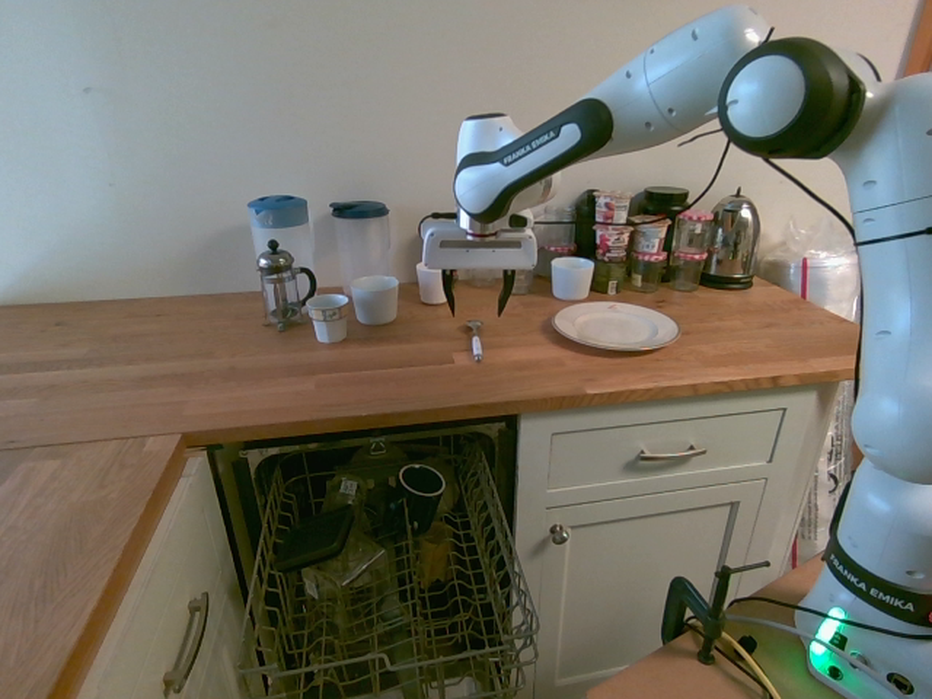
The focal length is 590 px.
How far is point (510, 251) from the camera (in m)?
1.008
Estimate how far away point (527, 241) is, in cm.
99.5
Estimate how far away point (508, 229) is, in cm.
97.1
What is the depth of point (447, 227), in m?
0.985
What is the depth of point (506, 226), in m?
0.967
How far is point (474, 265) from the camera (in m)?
1.020
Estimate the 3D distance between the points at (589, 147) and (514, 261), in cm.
33.3
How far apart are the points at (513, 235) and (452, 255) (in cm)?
11.1
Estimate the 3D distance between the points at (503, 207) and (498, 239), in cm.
19.1
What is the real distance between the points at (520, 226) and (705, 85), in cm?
39.2
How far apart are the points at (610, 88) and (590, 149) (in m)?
0.071
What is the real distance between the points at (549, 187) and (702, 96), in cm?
27.4
